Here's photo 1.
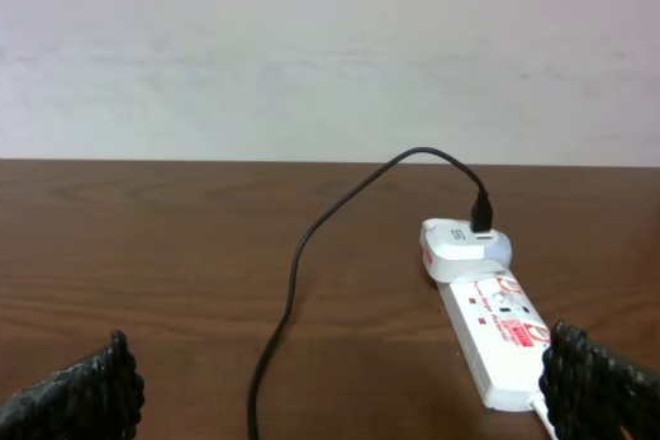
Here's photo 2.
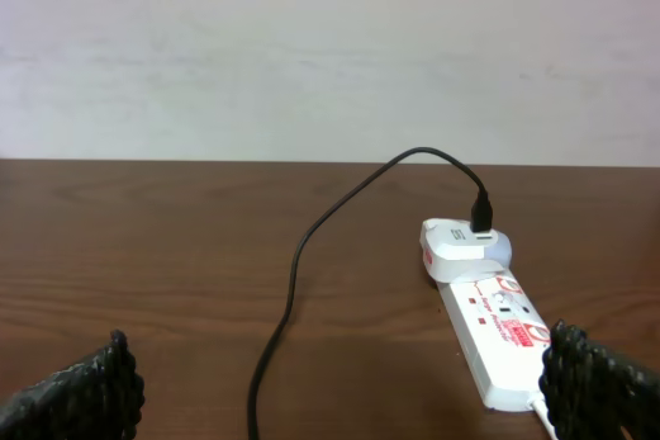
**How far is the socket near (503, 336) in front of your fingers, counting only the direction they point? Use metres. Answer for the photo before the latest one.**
Around 0.165m forward.

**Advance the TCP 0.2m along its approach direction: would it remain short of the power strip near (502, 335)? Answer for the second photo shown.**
nope

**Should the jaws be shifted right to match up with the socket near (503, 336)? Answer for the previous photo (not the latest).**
yep

